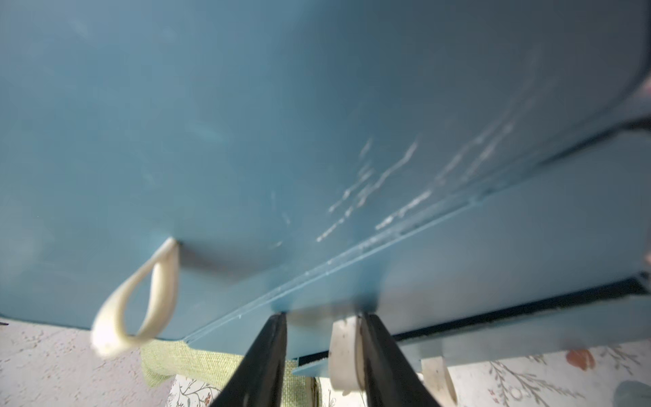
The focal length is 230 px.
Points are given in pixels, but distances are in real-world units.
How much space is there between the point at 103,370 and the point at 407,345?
679 millimetres

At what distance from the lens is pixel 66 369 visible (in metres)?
0.448

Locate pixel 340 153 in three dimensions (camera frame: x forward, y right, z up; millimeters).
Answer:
(37, 3, 7)

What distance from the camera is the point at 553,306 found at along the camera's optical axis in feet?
0.271

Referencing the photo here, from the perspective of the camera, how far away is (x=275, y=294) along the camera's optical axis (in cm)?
7.7

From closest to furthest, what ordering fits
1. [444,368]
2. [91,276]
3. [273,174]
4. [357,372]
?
1. [273,174]
2. [91,276]
3. [357,372]
4. [444,368]

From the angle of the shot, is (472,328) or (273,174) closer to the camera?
(273,174)

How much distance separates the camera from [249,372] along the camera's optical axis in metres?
0.065

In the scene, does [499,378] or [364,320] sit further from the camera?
[499,378]

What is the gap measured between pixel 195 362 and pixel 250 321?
0.189m

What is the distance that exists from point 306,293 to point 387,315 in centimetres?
4.1

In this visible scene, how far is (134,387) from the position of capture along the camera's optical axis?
501 mm

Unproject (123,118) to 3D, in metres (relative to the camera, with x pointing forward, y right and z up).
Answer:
(0.033, -0.029, 0.011)

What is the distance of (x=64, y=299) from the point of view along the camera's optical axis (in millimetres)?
72

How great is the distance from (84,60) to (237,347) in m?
0.142

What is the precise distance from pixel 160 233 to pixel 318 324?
3.08 inches

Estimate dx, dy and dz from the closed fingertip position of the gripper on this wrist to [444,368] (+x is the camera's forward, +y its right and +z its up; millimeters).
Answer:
(31, 67, -37)

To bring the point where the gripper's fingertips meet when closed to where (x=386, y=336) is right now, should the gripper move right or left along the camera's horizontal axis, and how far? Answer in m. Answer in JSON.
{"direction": "right", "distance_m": 0.022}

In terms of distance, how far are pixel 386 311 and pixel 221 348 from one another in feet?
0.335

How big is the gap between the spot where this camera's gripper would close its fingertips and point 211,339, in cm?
6.5

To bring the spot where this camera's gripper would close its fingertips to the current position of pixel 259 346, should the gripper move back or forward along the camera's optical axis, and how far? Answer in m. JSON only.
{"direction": "back", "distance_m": 0.020}

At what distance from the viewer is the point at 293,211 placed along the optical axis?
4.6cm

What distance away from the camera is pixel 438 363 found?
0.128m

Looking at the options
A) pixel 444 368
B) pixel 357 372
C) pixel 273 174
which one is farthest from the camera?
pixel 444 368

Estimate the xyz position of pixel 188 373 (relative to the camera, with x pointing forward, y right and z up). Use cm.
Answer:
(24.6, -14.5, -17.6)

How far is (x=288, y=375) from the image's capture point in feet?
0.576

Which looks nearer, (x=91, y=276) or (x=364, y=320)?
(x=91, y=276)
